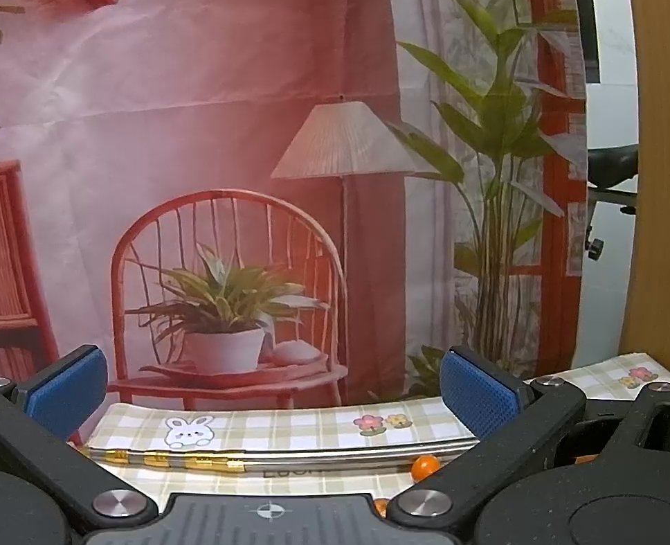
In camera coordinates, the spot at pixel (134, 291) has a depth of 85.1cm.
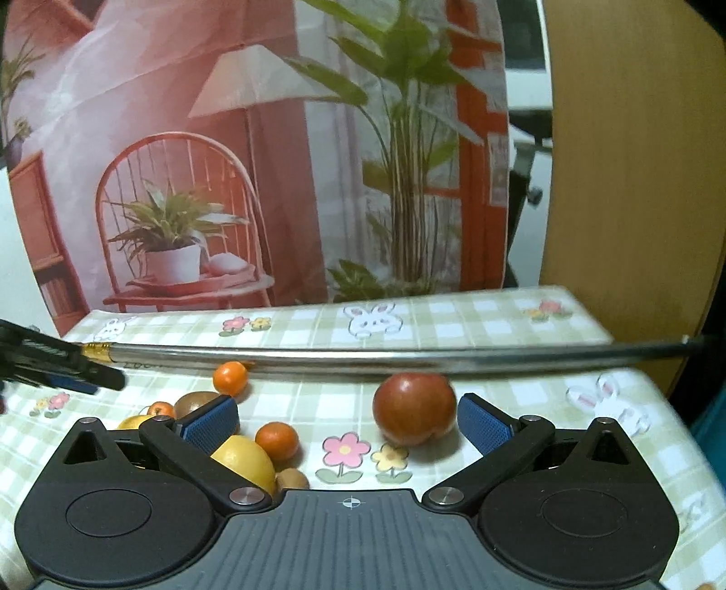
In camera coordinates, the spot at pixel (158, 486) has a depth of 5.4cm.
